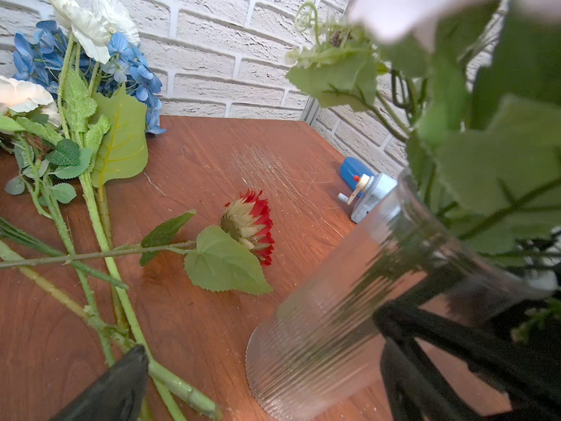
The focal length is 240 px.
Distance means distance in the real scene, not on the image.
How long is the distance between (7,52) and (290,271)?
0.461 m

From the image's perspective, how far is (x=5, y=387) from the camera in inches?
5.64

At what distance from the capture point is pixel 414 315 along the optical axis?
0.089 meters

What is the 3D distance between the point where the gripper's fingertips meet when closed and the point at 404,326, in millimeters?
53

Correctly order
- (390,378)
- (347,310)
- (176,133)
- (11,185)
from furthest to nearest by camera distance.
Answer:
(176,133) → (11,185) → (347,310) → (390,378)

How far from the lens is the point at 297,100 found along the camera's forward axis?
68.1 centimetres

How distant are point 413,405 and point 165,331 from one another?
0.648 feet

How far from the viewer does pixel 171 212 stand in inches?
11.66

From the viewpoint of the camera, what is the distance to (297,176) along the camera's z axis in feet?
1.563

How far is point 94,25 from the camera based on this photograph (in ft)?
0.792

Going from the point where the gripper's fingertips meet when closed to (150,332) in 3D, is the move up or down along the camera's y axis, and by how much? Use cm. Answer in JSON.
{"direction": "down", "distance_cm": 4.7}

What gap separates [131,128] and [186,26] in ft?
0.811

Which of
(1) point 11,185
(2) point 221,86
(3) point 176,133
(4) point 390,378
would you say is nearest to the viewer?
(4) point 390,378

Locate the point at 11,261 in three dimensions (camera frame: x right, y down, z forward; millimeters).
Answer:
(-184, 33, 149)

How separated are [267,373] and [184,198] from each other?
231 mm

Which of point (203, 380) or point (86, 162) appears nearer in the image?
point (203, 380)

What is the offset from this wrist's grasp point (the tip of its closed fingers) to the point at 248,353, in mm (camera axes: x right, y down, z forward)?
(-24, 69, 118)

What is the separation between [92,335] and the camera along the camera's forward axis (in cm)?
18.0

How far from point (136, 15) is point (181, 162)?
0.716 ft

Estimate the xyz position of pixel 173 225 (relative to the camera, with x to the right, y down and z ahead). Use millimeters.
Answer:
(-107, 14, 227)

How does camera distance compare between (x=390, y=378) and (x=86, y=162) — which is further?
(x=86, y=162)

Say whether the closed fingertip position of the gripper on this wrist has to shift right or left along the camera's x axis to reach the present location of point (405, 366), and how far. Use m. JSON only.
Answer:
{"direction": "right", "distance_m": 0.047}

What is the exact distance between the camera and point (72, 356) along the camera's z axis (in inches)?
6.57

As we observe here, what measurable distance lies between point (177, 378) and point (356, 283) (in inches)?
5.54

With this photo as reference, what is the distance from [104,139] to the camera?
0.264 m

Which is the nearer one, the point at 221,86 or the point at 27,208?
the point at 27,208

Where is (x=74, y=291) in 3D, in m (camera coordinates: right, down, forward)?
(-0.182, 0.067, 0.195)
